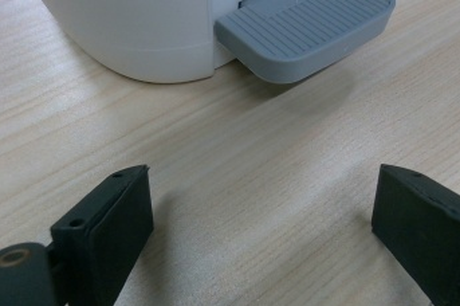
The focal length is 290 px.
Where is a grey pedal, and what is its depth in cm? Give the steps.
Pixel: (305, 34)
Edges: (220, 41), (368, 41)
Apparent size = 368 - 220 = 148 px
Actual size: about 5.6 cm
Depth = focal length * actual size / apparent size = 290 * 5.6 / 148 = 11.0 cm
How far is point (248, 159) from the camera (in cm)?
12.0
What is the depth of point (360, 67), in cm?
14.7
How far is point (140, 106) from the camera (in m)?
0.132
